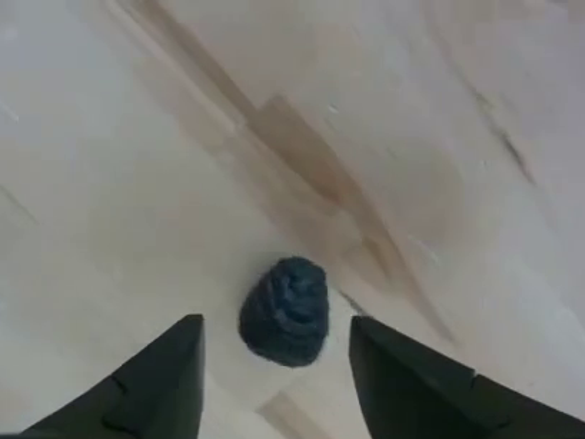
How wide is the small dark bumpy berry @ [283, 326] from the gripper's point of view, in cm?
approximately 2.3 cm

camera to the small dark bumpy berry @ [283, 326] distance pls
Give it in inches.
approximately 4.7 in

